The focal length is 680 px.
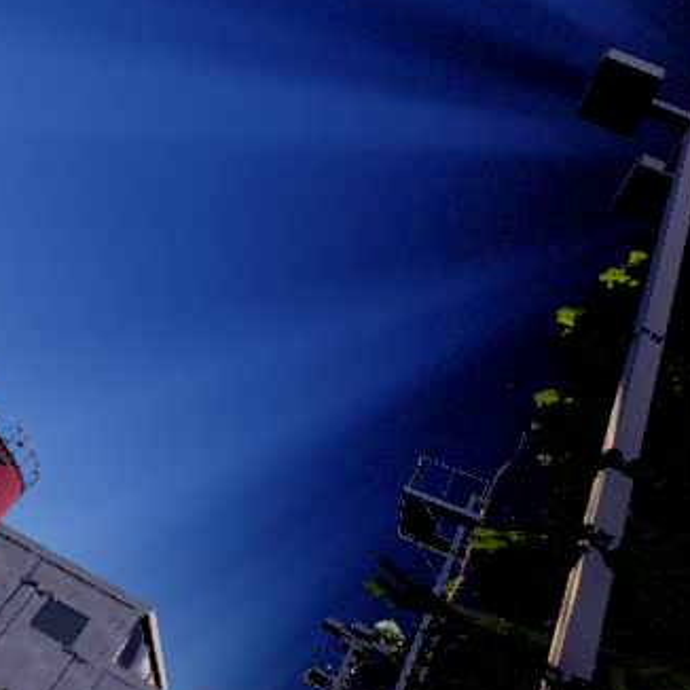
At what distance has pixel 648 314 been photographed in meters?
5.21

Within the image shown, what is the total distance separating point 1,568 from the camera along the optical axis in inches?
2201

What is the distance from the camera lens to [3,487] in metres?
32.4

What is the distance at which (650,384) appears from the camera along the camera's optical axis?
476 centimetres

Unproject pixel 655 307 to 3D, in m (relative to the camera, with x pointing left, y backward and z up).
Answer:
(-2.41, -5.27, 0.26)

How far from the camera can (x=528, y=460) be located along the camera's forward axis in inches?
589

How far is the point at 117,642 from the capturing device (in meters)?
53.3

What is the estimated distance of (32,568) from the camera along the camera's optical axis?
183 feet

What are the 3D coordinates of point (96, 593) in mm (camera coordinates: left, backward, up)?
(20898, -55892, -21139)

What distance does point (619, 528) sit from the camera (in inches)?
157

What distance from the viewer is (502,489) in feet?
51.1
